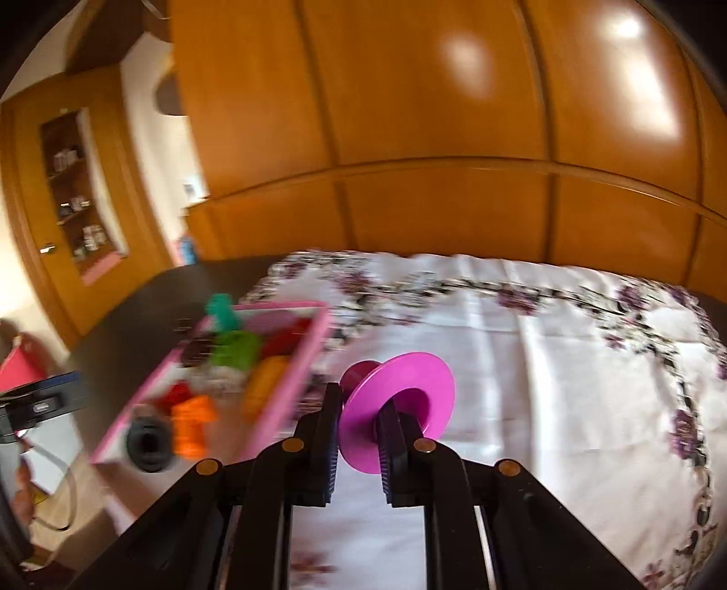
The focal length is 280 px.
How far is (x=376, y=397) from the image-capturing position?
100 mm

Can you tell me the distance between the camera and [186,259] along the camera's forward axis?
84.5 cm

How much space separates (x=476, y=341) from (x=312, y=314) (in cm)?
19.1

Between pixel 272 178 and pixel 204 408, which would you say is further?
pixel 272 178

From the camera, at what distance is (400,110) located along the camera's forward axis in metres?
0.36

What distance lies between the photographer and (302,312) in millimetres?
338

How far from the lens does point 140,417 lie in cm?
19.1

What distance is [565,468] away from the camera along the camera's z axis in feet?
0.47

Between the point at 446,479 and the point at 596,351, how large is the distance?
0.29 metres

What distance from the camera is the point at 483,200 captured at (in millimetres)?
408

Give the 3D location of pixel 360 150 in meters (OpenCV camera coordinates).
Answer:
(0.004, -0.294, 0.432)

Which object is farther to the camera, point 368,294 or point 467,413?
point 368,294

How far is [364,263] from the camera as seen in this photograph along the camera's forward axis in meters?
0.47

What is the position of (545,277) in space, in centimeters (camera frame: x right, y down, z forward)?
(27.8, -5.8, 34.4)

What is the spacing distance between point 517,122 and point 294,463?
1.615ft

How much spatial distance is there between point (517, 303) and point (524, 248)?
0.19 meters

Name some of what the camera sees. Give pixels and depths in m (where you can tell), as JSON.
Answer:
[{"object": "magenta spool", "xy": [400, 404]}, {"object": "box", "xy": [309, 356], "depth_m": 0.270}]

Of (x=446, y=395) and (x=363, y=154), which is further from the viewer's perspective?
(x=363, y=154)
